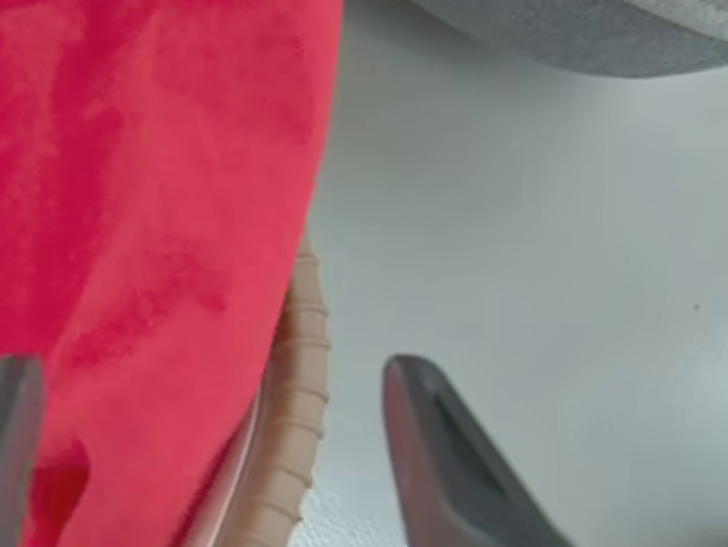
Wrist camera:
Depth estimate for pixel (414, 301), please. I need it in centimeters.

around 34.3 cm

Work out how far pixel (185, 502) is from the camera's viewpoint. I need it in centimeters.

around 13.4 cm

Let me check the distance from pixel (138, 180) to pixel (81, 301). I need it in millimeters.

around 24 mm

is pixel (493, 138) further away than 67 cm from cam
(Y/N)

N

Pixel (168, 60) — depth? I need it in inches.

around 5.4 in

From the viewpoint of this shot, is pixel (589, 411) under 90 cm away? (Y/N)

Y

